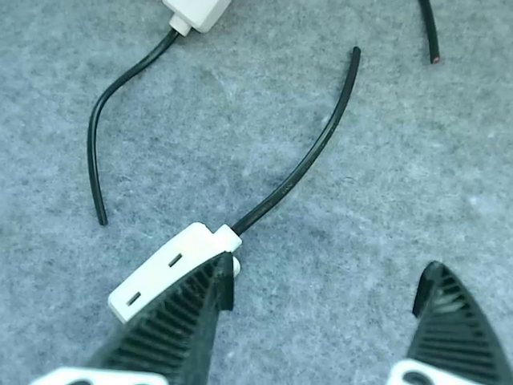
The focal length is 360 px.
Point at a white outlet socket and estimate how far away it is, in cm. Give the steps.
Location: (170, 272)
Edge pixels: (109, 306), (228, 226)
Span in pixels = sqrt((228 - 109)^2 + (306 - 226)^2) = 143 px
Actual span ≈ 5.8 cm
Distance from the camera = focal length * actual span / span in pixels = 360 * 5.8 / 143 = 14.6 cm
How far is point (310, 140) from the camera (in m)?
0.187
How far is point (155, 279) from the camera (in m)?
0.147
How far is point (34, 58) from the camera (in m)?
0.217
